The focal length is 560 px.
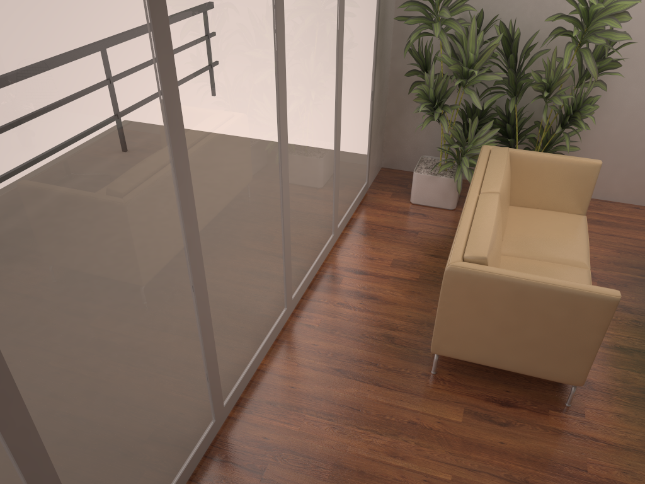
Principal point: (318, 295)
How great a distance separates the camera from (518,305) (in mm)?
2933

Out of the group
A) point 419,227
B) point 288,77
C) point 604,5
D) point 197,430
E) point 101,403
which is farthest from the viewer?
point 419,227

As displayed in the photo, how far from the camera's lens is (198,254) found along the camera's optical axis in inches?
94.7

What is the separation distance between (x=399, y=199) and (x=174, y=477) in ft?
11.4

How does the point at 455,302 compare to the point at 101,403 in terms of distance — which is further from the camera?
the point at 455,302

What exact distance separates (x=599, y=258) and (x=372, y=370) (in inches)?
91.0

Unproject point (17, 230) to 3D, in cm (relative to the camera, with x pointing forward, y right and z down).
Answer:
(146, -79, -17)

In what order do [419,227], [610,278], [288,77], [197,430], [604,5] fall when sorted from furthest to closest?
1. [419,227]
2. [610,278]
3. [604,5]
4. [288,77]
5. [197,430]

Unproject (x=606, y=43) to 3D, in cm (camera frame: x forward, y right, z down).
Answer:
(393, 204, -179)

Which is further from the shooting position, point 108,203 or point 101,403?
point 101,403

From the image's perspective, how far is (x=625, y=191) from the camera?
5.16m

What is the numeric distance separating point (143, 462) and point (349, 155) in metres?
2.97

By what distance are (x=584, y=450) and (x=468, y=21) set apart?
3.68m

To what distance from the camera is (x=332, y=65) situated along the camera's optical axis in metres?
3.60

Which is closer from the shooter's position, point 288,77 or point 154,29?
point 154,29

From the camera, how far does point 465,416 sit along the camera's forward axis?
3.15 metres

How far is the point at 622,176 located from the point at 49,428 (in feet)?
17.0

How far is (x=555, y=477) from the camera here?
2834 mm

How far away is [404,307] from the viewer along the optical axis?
394 cm

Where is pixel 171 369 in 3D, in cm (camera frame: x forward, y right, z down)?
(239, -64, 32)

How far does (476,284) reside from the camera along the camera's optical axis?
295 centimetres

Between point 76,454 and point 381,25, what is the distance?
162 inches

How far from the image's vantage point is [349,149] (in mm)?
4447
